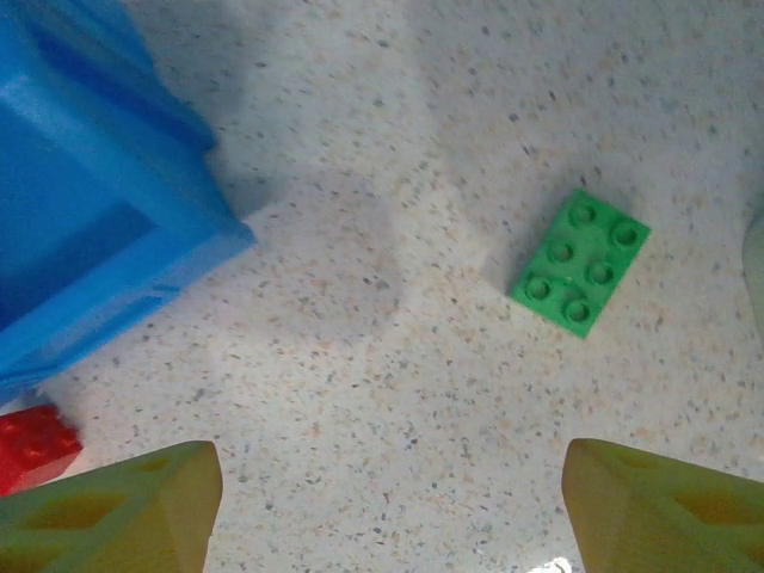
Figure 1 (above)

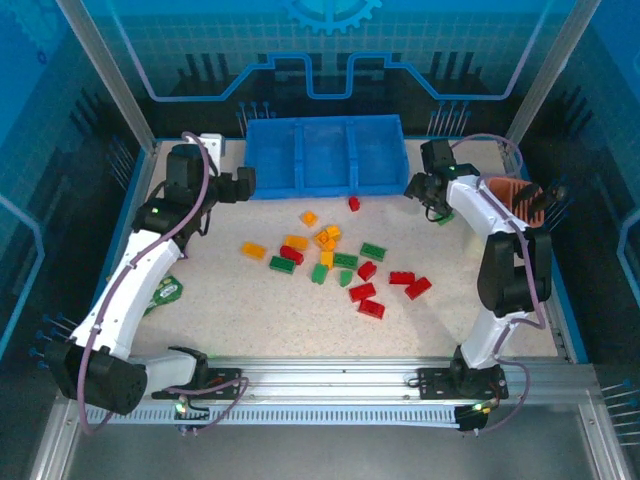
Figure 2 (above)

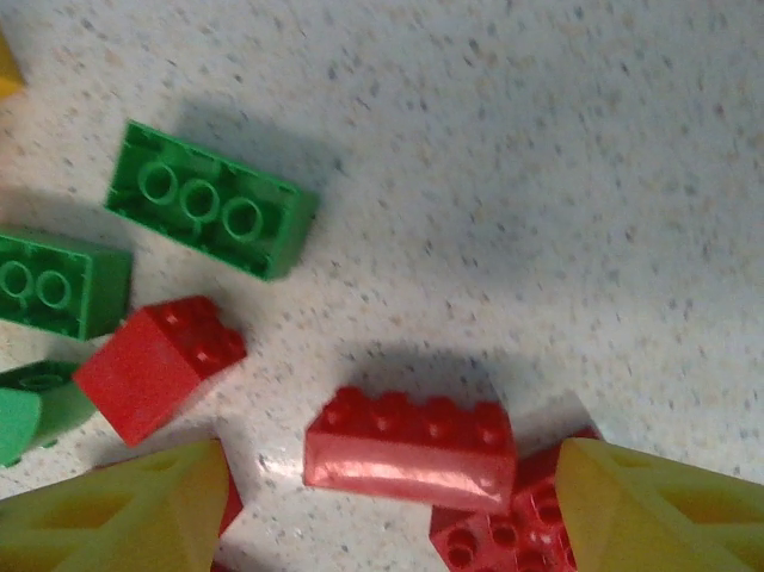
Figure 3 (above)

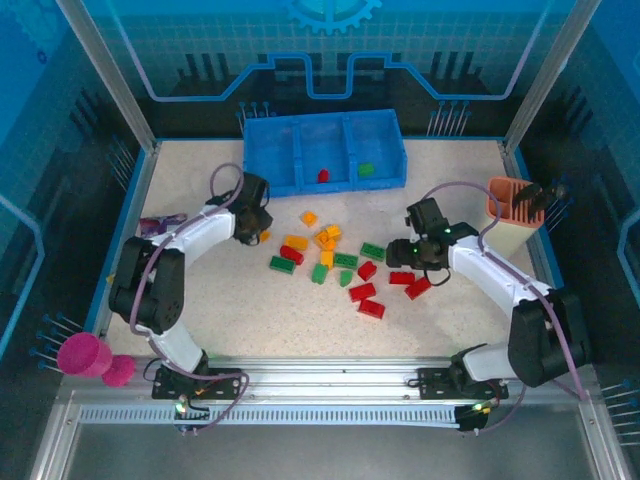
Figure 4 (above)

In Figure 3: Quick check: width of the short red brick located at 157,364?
Roughly 3.1 cm.

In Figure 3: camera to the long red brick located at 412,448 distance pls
Its depth is about 13.8 cm.

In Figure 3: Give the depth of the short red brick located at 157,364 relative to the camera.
Estimated at 15.0 cm.

